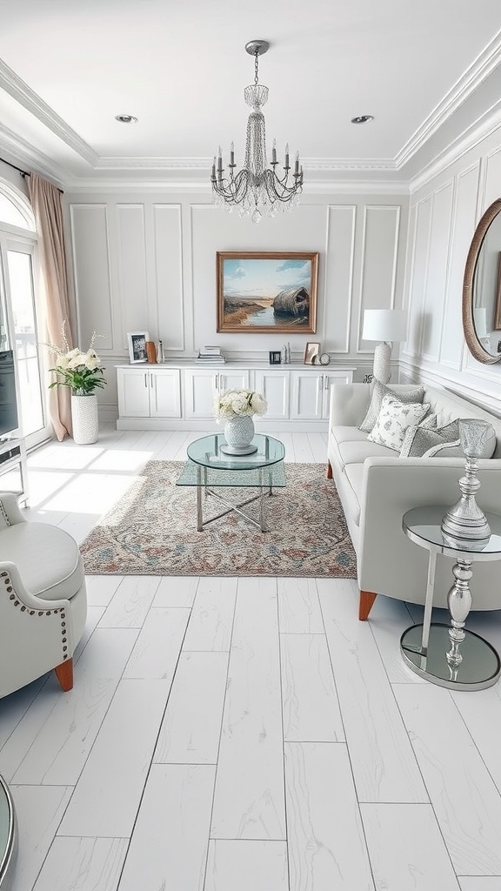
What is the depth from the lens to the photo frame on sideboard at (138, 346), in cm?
607.4
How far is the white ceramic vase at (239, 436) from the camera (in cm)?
356.1
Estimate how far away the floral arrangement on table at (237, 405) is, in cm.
352.7
